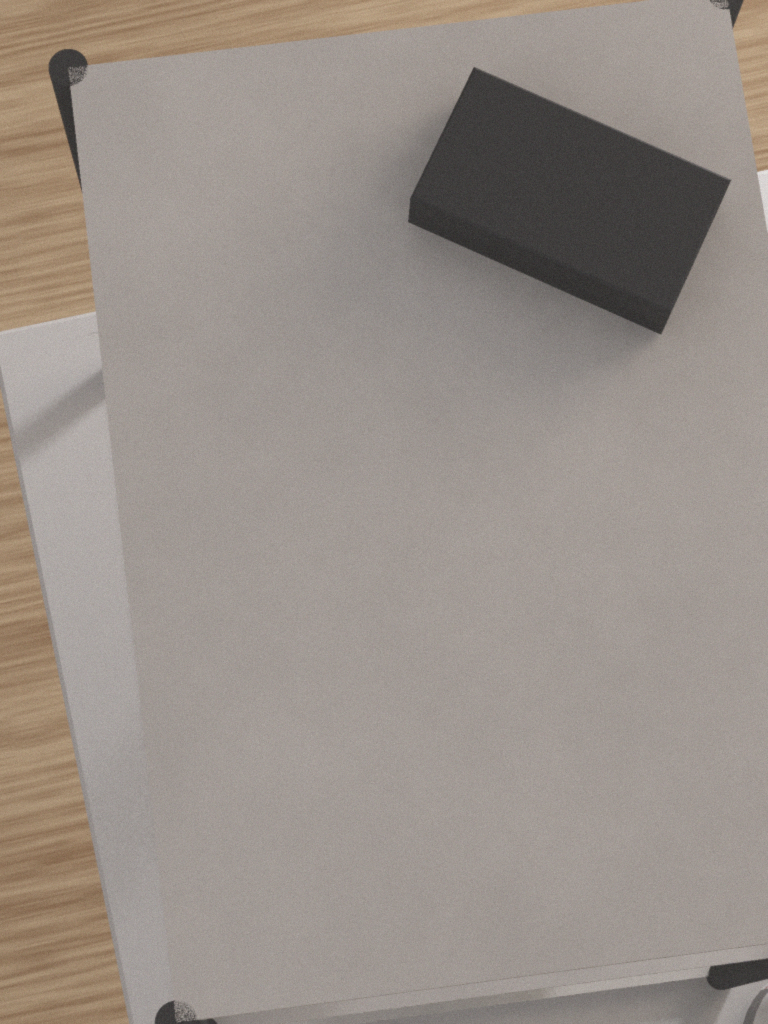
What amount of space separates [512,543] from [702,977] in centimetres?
35.3

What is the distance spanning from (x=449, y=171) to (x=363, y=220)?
35 millimetres

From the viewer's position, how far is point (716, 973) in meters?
1.020

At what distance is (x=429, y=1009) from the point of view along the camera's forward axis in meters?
1.035

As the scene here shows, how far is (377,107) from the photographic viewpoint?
0.786m

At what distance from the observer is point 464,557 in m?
0.757

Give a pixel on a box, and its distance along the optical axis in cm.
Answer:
[567, 200], 75.7 cm

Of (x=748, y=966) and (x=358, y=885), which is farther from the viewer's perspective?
(x=748, y=966)

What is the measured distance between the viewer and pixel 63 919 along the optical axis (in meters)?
1.978

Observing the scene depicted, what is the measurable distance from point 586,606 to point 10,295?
1.393 metres

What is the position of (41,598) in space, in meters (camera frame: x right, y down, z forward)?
(-0.269, 0.068, 2.031)

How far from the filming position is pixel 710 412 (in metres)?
0.768

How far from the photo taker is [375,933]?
73.3 cm

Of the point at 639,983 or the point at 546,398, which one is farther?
the point at 639,983

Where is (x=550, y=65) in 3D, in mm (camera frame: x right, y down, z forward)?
(51, -136, 791)

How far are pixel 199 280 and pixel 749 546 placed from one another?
7.13 inches

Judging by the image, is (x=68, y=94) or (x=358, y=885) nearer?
(x=358, y=885)

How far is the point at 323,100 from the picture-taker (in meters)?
0.787
